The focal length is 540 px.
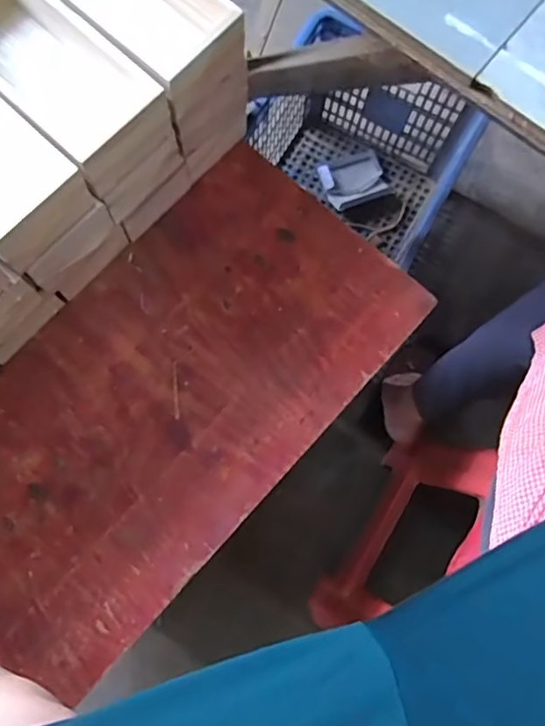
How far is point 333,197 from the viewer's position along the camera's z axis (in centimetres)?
115.4

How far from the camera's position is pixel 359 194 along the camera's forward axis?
1.14 metres

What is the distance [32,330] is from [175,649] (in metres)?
0.61

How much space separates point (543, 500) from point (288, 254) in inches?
15.14

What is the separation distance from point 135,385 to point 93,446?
82 mm

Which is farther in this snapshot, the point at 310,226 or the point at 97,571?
the point at 310,226

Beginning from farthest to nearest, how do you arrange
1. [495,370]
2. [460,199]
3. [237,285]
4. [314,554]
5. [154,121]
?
1. [460,199]
2. [314,554]
3. [495,370]
4. [237,285]
5. [154,121]

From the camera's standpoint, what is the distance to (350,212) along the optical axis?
1.14m

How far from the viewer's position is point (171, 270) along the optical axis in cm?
64.6

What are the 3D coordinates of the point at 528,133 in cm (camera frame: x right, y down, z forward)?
(20.0, -18.0, 44.5)

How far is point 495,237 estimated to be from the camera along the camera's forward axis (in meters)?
1.14

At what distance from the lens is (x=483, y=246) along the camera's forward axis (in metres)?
1.13

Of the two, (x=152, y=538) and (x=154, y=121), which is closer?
(x=154, y=121)

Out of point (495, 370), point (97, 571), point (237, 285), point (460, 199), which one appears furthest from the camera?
point (460, 199)

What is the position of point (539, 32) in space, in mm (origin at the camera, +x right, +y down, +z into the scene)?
(211, -262, 451)

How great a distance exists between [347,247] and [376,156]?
61.5 cm

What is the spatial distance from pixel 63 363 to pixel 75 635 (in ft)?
0.96

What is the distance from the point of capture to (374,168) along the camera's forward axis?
46.06 inches

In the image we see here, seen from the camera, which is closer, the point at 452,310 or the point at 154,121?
the point at 154,121

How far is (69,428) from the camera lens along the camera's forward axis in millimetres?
599

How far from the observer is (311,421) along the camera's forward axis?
0.61 metres

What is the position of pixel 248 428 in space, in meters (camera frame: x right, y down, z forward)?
(-0.028, 0.075, 0.612)

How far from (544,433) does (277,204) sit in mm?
397
